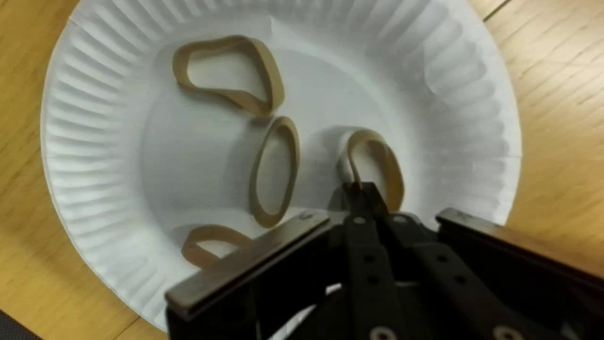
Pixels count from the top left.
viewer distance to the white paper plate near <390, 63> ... 6.0 in
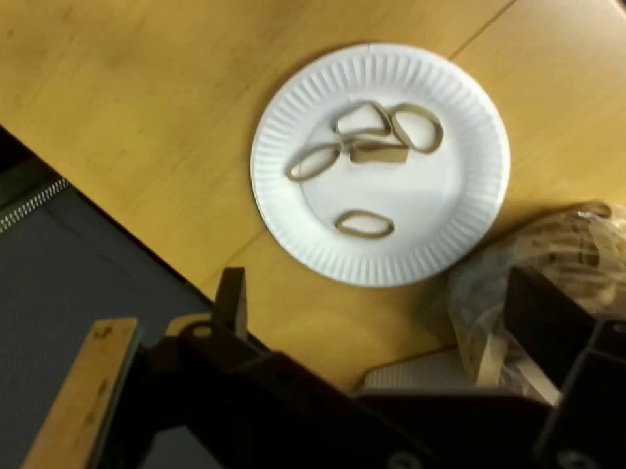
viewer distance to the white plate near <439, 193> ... 17.1 in
